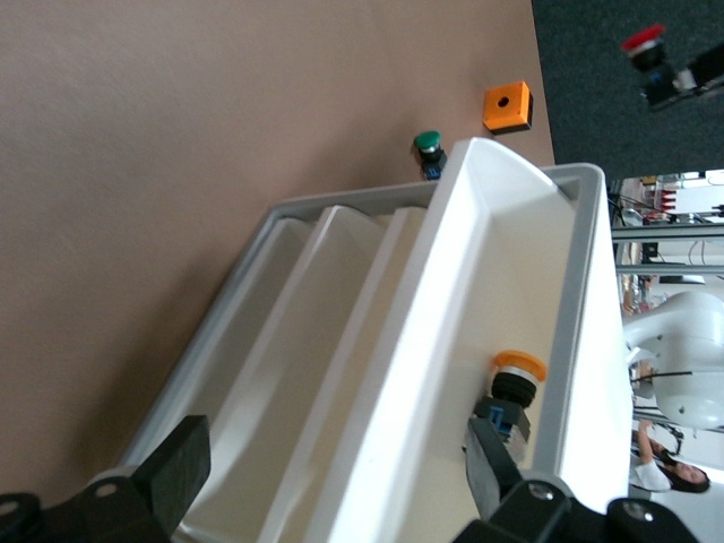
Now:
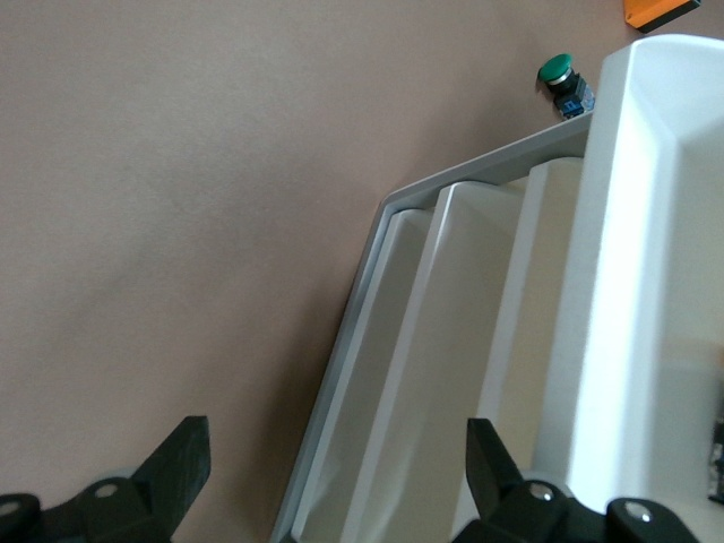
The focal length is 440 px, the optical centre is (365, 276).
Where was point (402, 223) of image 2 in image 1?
[284, 228]
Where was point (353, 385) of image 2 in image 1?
[214, 356]
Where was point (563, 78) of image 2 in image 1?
[432, 150]
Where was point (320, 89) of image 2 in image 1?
[240, 95]
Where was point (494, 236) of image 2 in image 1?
[358, 256]
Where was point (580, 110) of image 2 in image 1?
[439, 178]
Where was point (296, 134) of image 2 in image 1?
[211, 126]
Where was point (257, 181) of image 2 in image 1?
[166, 157]
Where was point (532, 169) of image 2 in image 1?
[396, 210]
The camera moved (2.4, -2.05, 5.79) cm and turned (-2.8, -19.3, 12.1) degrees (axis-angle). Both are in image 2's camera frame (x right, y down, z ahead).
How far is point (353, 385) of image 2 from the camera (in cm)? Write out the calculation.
In image 1: (214, 356)
Lens distortion: small
Corrected for the turn = (214, 356) rotated by (2.8, 19.3, -12.1) degrees = (384, 344)
Disparity in y = 344 - 385 = -41 px
Pixels from centre = 344 - 276 = 68 px
Depth = (focal length · move down - pixels from centre · move ahead) / disparity = (440 · (-2.05) - 68 · 5.79) / (-41) = (-902 - 393.72) / (-41) = -1295.72 / (-41) = 31.6 cm
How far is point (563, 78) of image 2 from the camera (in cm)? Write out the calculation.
In image 1: (432, 150)
Lens distortion: small
Corrected for the turn = (432, 150) rotated by (2.8, 19.3, -12.1) degrees = (564, 82)
Disparity in y = 82 - 78 = 4 px, too small to triangulate
Estimated depth ≈ 51.5 cm
